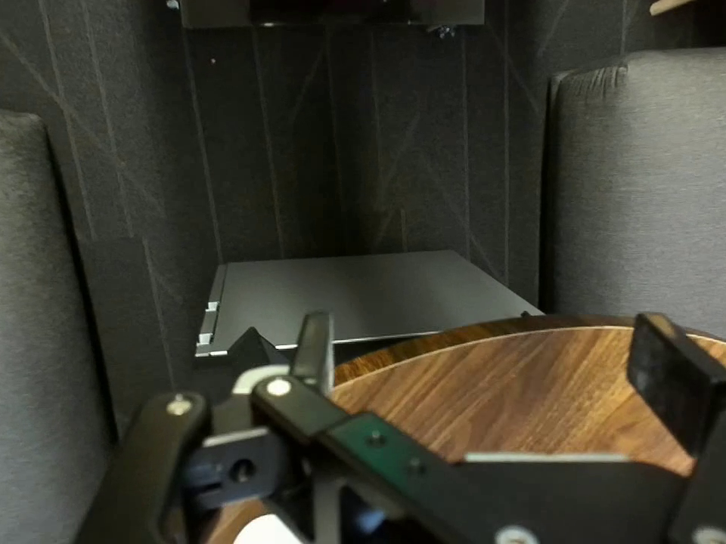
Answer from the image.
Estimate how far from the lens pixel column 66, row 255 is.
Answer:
112 cm.
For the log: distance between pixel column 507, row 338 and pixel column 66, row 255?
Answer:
104 cm.
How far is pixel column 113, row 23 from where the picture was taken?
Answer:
114 cm.
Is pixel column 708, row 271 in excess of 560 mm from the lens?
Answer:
Yes.
